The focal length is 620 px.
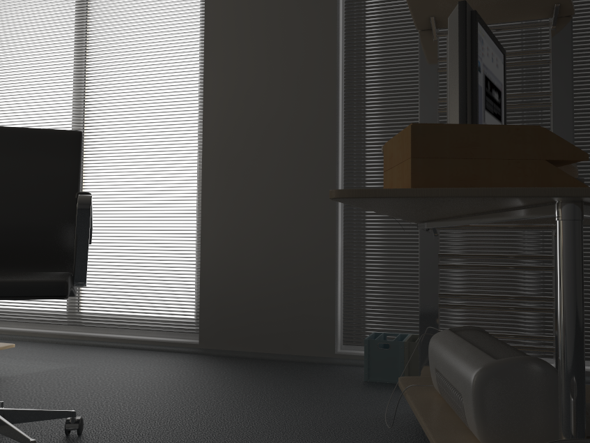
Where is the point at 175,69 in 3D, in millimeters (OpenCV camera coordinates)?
(-733, -929, 3745)

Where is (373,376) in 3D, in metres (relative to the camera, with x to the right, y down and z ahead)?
(0.36, 0.72, 2.89)

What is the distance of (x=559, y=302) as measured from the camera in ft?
3.40

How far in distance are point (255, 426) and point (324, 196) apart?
149 cm

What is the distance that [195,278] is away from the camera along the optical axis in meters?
3.63

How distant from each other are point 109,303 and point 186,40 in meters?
1.71

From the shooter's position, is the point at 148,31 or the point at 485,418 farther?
the point at 148,31

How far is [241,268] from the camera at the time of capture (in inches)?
137

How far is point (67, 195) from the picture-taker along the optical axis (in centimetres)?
216

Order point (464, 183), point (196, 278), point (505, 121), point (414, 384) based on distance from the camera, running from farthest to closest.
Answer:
point (196, 278)
point (505, 121)
point (414, 384)
point (464, 183)

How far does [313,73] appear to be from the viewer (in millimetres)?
3394

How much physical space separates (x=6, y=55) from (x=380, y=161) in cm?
268

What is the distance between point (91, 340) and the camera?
3.75m

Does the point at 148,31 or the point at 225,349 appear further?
the point at 148,31

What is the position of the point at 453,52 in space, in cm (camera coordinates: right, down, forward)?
(44, -47, 171)

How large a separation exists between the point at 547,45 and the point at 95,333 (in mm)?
3074

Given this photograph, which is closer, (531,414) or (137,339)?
(531,414)

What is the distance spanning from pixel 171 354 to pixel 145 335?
37cm

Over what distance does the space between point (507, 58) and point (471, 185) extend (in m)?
2.38

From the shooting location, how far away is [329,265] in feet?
10.9

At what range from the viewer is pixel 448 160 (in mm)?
1054

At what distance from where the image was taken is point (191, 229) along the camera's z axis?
379cm

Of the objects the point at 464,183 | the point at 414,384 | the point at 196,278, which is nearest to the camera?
the point at 464,183
